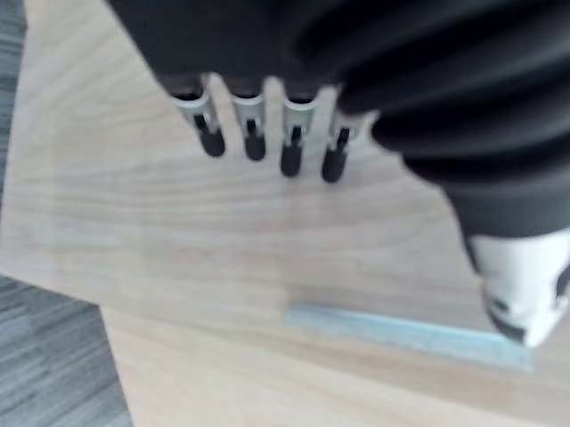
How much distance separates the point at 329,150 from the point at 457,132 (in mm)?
105

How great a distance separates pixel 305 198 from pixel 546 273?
0.154 metres

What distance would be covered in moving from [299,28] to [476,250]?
0.108 metres

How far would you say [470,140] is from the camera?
0.060 meters

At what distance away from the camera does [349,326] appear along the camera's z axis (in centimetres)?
22.6

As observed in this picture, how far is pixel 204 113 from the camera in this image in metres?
0.134

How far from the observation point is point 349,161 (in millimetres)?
199

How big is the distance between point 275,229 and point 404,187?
0.374 feet

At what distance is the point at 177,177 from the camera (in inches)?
12.00

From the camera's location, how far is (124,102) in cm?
33.3

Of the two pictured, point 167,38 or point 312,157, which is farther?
point 312,157

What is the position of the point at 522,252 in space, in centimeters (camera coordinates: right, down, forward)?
(8.7, 1.2, 10.0)

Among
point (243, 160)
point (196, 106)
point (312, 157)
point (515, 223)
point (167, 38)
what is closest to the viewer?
point (167, 38)

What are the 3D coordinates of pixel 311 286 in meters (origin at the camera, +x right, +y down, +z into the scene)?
(0.017, 0.059, 0.232)

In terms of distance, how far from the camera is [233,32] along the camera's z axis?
6.3 centimetres

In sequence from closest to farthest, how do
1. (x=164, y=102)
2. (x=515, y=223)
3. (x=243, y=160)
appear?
1. (x=515, y=223)
2. (x=243, y=160)
3. (x=164, y=102)

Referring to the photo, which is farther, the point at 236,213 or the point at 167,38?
the point at 236,213

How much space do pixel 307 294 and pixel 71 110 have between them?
0.436 meters

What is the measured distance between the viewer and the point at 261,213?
0.247 m

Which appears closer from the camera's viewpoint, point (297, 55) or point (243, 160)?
point (297, 55)

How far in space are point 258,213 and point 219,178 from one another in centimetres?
6.0

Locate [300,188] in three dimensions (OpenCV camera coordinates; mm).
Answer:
(8, -26, 226)

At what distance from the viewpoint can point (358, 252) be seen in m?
0.207
